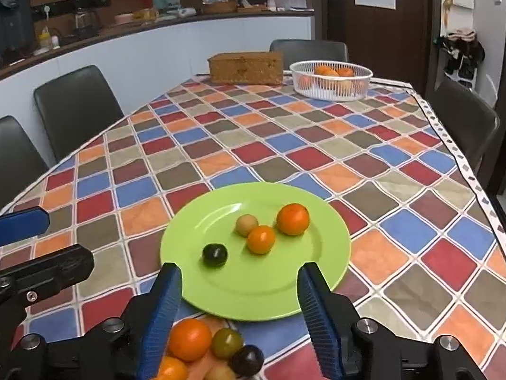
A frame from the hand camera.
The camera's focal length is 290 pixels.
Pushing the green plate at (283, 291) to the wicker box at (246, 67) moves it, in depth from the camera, farther
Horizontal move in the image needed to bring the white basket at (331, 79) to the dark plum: left.
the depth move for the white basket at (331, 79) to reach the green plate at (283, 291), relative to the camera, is closer
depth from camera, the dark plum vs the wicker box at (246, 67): closer
